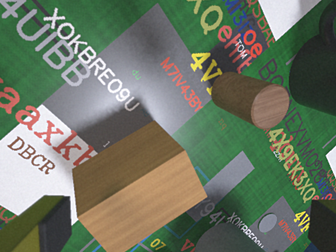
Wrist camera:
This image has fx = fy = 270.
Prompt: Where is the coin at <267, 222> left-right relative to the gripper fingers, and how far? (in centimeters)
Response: I'd say 10.1 cm to the right.

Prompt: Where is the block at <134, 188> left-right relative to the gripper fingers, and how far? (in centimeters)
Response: I'd say 2.7 cm to the left.

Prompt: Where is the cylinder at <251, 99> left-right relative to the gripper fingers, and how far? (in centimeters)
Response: I'd say 4.3 cm to the right.

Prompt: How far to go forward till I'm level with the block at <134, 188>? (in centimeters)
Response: Still 4.3 cm.

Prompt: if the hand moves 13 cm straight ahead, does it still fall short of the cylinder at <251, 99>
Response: nope

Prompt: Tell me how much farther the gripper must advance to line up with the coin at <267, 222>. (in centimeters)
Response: About 17.3 cm, forward only.

